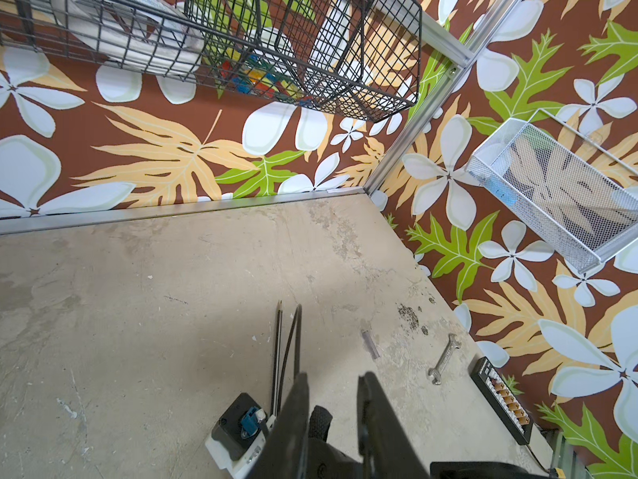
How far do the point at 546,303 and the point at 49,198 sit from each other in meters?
0.898

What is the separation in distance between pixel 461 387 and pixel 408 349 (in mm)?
134

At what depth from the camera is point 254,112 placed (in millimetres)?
443

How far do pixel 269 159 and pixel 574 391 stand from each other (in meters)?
0.793

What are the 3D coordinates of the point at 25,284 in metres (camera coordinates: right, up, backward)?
(-0.333, -0.048, -0.327)

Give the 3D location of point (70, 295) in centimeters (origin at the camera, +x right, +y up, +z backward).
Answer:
(-29.4, -6.2, -33.9)

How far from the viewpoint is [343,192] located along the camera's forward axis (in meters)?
0.768

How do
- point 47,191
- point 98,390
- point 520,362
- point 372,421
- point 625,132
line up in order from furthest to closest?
point 520,362
point 625,132
point 47,191
point 98,390
point 372,421

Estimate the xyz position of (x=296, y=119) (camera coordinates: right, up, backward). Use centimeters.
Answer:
(-4.0, 20.8, -49.7)

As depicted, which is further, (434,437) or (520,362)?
(520,362)

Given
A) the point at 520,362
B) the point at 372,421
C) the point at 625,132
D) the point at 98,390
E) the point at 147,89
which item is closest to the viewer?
the point at 372,421

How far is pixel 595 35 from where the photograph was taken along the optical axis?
443 millimetres

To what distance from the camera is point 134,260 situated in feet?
1.294

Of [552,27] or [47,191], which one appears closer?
[47,191]

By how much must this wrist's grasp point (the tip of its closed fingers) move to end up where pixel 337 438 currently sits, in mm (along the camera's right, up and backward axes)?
(22, -209, -278)

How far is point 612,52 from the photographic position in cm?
43.1

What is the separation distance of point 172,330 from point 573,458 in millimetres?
838

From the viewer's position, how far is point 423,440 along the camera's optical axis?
0.428 meters

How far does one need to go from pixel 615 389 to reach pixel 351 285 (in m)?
0.555

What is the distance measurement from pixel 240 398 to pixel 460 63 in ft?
2.328

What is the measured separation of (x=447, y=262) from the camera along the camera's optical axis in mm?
718

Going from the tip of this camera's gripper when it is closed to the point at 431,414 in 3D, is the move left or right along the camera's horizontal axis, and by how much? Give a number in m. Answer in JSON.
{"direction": "right", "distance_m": 0.193}

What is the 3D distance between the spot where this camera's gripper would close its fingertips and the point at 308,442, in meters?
0.087

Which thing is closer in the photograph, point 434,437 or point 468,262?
point 434,437

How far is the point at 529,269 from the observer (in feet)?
1.879

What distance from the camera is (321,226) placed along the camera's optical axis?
61.7cm

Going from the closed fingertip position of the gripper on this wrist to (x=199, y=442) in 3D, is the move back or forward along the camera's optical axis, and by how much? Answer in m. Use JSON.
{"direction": "forward", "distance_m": 0.215}
